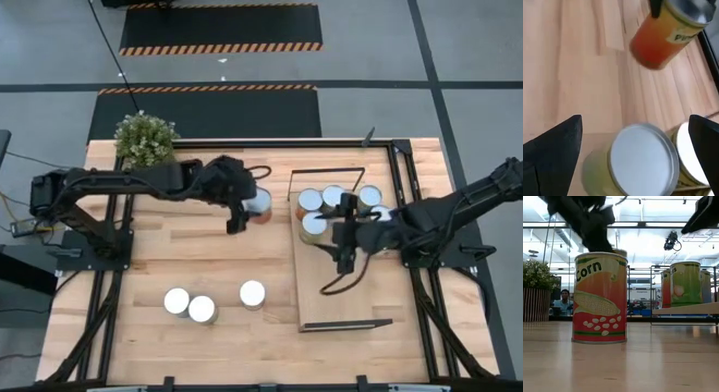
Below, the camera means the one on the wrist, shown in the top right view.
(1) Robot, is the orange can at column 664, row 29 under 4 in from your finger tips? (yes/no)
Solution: No.
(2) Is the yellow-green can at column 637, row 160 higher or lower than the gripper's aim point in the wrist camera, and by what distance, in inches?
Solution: 2.5 in down.
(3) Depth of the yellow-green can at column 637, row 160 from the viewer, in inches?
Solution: About 6.7 in.
